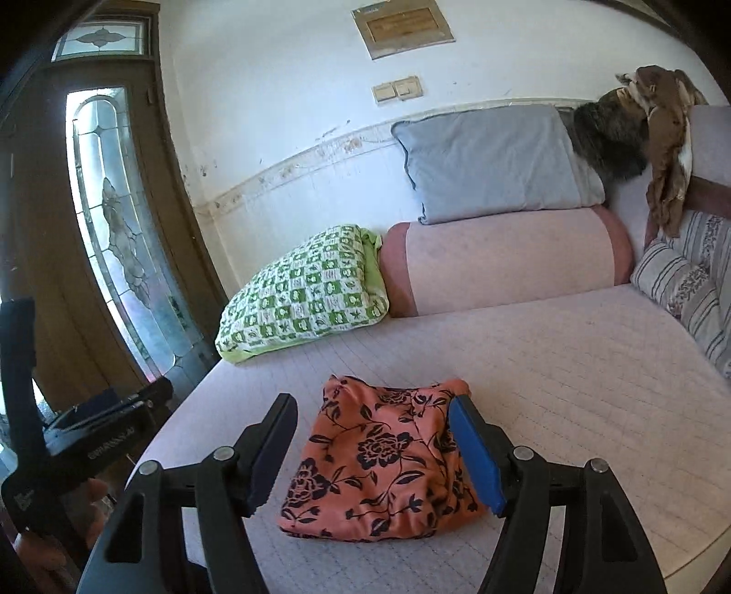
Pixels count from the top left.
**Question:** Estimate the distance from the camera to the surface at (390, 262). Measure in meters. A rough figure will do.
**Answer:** about 0.82 m

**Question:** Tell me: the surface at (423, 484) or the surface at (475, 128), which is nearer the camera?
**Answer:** the surface at (423, 484)

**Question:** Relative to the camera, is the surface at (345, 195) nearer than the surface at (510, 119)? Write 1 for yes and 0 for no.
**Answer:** 0

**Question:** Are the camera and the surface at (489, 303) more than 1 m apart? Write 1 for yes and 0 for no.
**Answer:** 0

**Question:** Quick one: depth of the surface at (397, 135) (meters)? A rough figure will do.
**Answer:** about 0.80 m

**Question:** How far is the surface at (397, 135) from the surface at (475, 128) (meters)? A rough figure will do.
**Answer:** about 0.27 m

